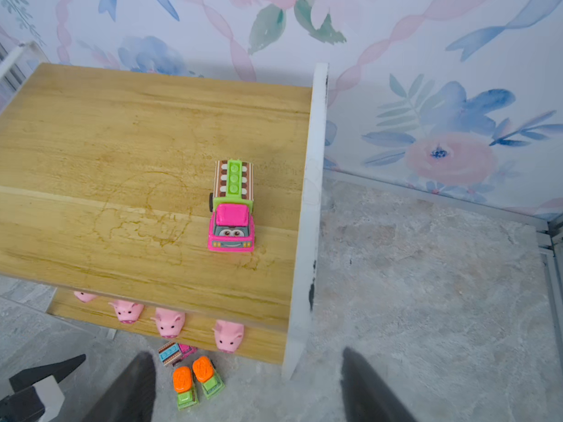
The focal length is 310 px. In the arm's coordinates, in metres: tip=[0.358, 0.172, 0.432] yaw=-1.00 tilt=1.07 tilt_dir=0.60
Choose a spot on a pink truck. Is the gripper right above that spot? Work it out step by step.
Pink truck: pixel (233, 230)
Where the gripper would land: (257, 407)
Gap right in the picture ≈ -0.010 m
Gap up in the picture ≈ 0.075 m
Picture right, in the arm's axes = (cos(yaw), sin(yaw)) = (cos(-1.00), sin(-1.00)) = (0.540, -0.841)
Picture up, in the arm's axes = (-sin(yaw), cos(yaw)) = (0.841, 0.540)
Move = gap right * picture right + gap up * picture up = -0.010 * (0.540, -0.841) + 0.075 * (0.841, 0.540) = (0.058, 0.049) m
Goal = tip + move = (0.358, 0.172) + (0.058, 0.049) = (0.416, 0.221) m
Length of the move = sqrt(0.058^2 + 0.049^2) = 0.076 m
Lined up (within 0.02 m)? 0.076 >= 0.02, so no
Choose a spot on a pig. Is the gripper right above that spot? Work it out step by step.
Pig: pixel (172, 323)
Where the gripper would land: (257, 407)
Gap right in the picture ≈ -0.087 m
Gap up in the picture ≈ 0.066 m
Picture right, in the arm's axes = (cos(yaw), sin(yaw)) = (cos(-1.00), sin(-1.00)) = (0.540, -0.841)
Picture up, in the arm's axes = (-sin(yaw), cos(yaw)) = (0.841, 0.540)
Move = gap right * picture right + gap up * picture up = -0.087 * (0.540, -0.841) + 0.066 * (0.841, 0.540) = (0.009, 0.109) m
Goal = tip + move = (0.358, 0.172) + (0.009, 0.109) = (0.367, 0.281) m
Length of the move = sqrt(0.009^2 + 0.109^2) = 0.109 m
Lined up (within 0.02 m)? 0.109 >= 0.02, so no
